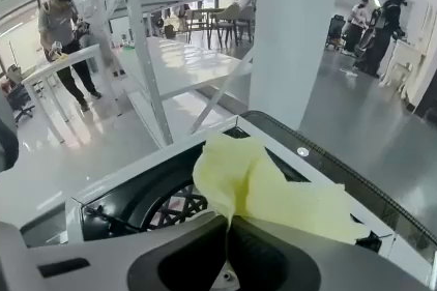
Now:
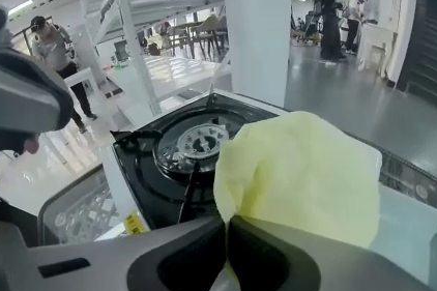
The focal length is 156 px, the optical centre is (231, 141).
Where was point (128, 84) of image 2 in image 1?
[132, 70]
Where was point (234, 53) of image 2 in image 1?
[258, 51]
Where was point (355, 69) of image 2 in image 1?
[376, 85]
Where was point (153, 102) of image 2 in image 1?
[155, 98]
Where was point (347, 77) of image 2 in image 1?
[367, 92]
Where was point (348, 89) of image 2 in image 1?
[366, 105]
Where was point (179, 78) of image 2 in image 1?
[192, 69]
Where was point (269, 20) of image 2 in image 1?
[307, 21]
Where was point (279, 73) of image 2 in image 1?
[305, 82]
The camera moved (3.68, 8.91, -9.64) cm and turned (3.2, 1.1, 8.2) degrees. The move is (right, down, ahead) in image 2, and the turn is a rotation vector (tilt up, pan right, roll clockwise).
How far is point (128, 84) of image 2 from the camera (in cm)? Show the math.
Match in image 1: (132, 70)
Lens distortion: too large to triangulate
Estimated depth: about 91.6 cm
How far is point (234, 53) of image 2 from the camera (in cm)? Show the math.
Match in image 1: (258, 51)
Lens distortion: too large to triangulate
Estimated depth: about 72.7 cm
